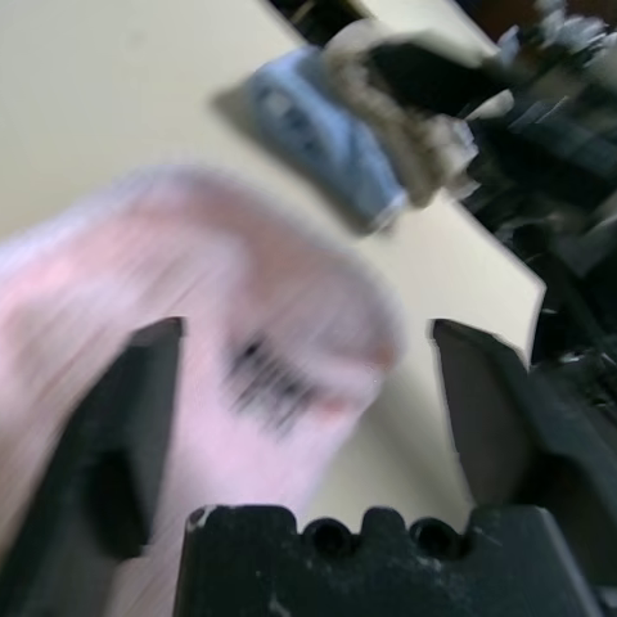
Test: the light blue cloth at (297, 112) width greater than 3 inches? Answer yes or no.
No.
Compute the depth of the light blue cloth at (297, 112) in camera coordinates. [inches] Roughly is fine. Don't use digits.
Sixteen inches.
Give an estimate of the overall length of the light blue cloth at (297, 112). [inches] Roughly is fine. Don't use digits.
Six inches.
